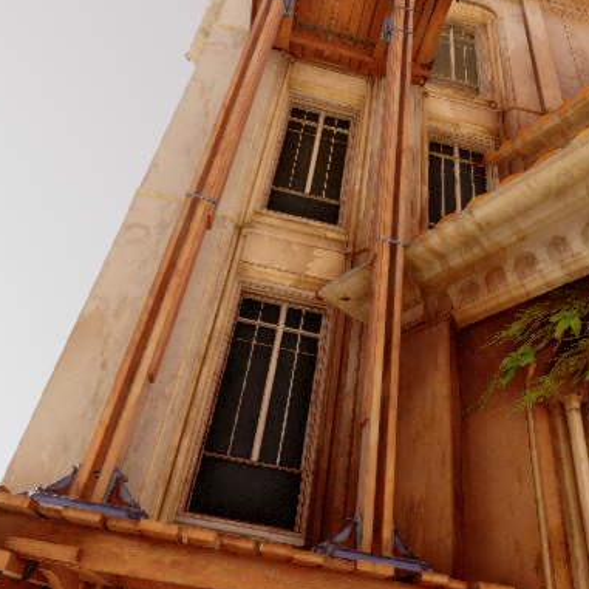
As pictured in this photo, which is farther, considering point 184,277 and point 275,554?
point 184,277

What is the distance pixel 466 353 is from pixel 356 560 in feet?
6.64

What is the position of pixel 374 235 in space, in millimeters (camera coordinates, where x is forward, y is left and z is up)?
(4085, -652, 458)

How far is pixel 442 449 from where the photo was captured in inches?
130

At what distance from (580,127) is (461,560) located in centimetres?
650

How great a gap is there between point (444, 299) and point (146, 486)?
2.95 m

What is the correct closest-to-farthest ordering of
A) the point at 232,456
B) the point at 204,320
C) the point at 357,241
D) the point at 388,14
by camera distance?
the point at 232,456 → the point at 204,320 → the point at 357,241 → the point at 388,14

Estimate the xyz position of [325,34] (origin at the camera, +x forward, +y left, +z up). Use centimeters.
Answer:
(792, -47, 386)

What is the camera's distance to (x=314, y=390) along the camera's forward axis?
5231mm

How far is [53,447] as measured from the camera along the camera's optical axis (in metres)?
3.96

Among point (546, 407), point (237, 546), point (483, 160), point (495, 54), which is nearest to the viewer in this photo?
point (237, 546)

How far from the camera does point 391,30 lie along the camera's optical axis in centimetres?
615

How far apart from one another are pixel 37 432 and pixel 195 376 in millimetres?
1426

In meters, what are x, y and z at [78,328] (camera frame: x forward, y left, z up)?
(4.65, 2.03, -0.34)

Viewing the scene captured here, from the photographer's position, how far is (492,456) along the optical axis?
3.23 meters

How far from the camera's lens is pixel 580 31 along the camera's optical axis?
1060 cm

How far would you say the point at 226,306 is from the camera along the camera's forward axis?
5393 mm

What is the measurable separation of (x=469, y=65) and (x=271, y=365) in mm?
7786

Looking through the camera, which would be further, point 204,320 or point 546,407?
point 204,320

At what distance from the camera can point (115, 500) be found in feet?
8.51

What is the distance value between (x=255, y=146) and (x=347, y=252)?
2.01m

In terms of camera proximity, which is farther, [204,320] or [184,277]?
[204,320]

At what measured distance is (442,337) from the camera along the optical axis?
3861mm
